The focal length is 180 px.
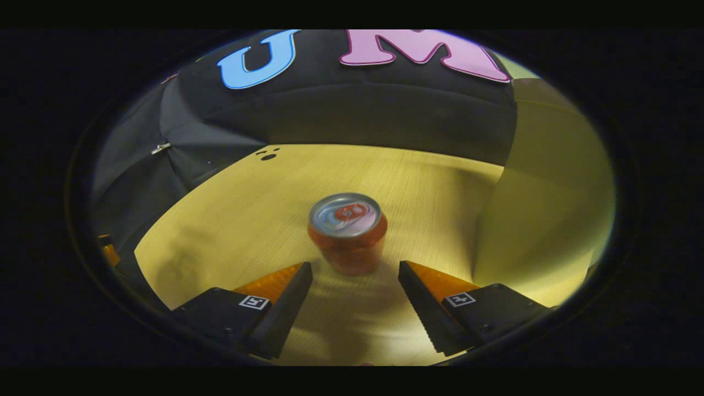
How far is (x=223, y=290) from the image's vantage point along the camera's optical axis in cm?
7.2

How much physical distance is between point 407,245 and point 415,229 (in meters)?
0.04

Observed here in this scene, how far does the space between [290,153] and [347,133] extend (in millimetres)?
223

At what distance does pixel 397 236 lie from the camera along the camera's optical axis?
0.25 metres

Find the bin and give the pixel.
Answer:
[550,192]

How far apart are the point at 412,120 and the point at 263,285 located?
49.3 cm

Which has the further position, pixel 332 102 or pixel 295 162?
pixel 295 162

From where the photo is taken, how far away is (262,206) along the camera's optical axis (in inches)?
13.51

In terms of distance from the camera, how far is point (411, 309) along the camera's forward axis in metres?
0.15

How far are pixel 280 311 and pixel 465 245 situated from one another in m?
0.25

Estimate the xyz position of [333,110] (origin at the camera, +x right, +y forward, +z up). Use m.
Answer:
(-0.055, 0.444, 0.305)

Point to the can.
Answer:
(348, 231)

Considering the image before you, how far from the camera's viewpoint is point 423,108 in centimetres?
35.3

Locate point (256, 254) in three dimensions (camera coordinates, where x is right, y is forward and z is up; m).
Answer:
(-0.155, 0.238, -0.095)

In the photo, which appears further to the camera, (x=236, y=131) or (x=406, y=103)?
(x=236, y=131)

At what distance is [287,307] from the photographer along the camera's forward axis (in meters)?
0.08

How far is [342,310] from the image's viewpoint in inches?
6.43

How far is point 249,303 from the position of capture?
66 millimetres

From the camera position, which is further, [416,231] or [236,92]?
[236,92]
